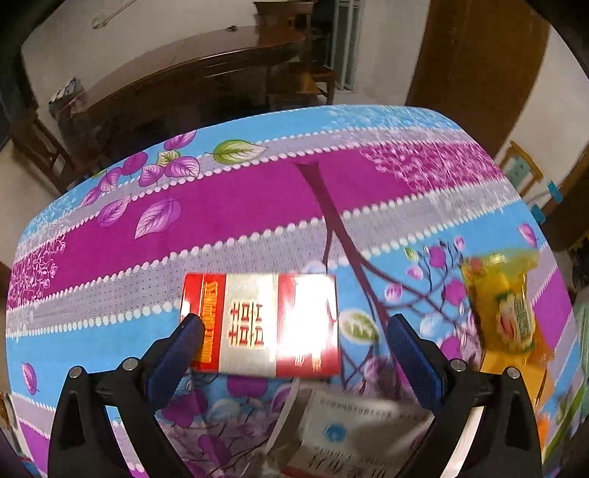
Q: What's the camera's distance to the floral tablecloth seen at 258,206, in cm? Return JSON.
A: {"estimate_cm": 20.9}
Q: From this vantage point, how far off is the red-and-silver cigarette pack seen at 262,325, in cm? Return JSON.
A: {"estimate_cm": 13.7}
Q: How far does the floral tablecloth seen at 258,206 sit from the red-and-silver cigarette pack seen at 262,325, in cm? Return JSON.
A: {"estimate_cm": 11.2}
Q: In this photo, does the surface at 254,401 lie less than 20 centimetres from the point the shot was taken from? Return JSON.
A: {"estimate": true}
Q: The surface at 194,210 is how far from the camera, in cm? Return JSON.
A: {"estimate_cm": 20.6}
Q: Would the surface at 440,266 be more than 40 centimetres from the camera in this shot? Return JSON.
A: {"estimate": false}
